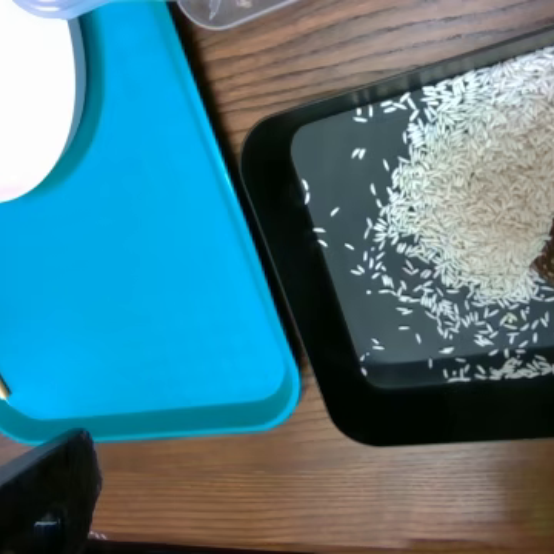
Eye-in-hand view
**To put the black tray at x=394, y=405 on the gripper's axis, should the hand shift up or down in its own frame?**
down

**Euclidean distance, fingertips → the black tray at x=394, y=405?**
approx. 216 mm

